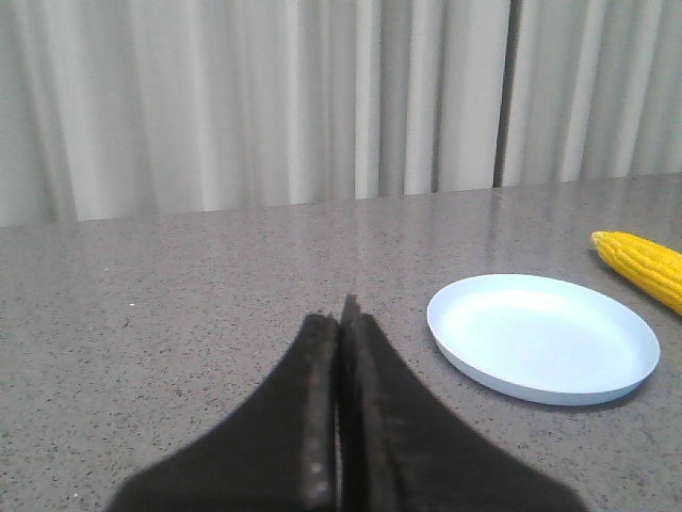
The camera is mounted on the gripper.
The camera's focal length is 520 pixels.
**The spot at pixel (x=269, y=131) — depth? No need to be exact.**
~80 cm

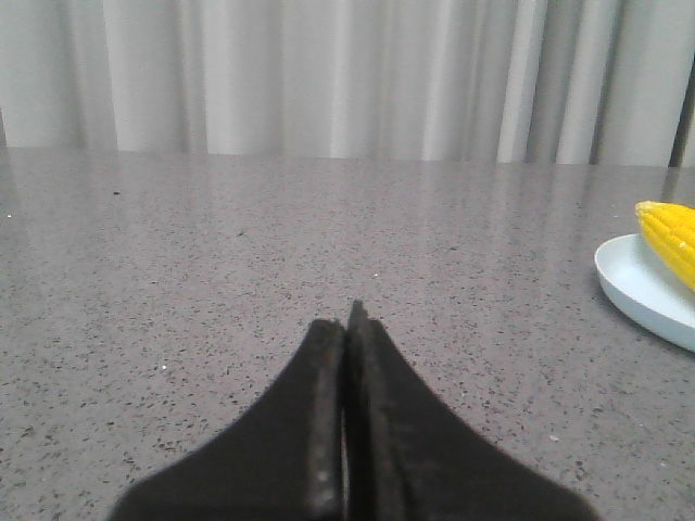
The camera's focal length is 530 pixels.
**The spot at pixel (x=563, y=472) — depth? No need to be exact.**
~22 cm

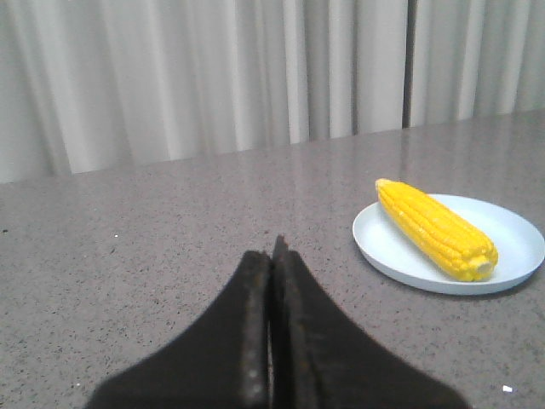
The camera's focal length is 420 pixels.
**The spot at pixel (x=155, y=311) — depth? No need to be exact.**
~39 cm

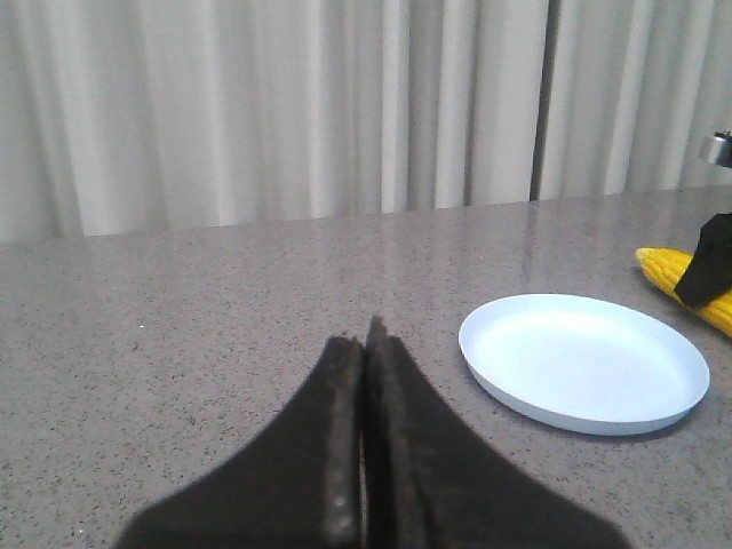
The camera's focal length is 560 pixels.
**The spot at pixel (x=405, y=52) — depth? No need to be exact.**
~78 cm

